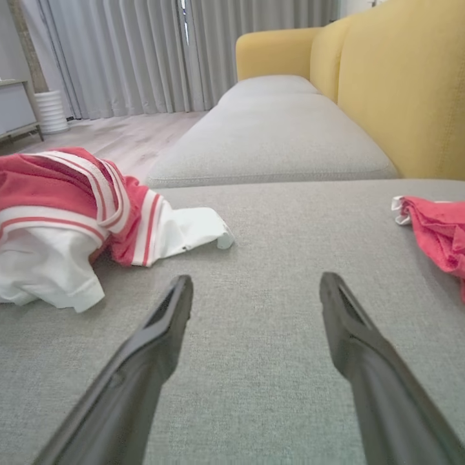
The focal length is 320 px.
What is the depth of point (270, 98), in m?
1.32
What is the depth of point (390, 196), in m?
0.41
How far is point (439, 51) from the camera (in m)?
0.54
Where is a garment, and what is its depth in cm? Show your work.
Position in the image: (48, 208)
Edge pixels: (35, 153), (40, 298)
Size in pixels = sqrt((40 - 35)^2 + (298 - 153)^2) = 145 px
Physical size ≈ 11.5 cm
Distance = focal length * physical size / size in pixels = 320 * 11.5 / 145 = 25.4 cm
